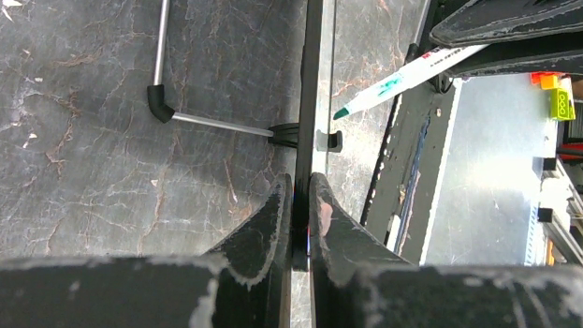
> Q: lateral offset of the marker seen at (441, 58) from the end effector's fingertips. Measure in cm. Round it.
6 cm right
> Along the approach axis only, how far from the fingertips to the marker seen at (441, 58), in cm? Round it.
approx. 5 cm
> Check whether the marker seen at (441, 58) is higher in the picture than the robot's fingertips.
yes
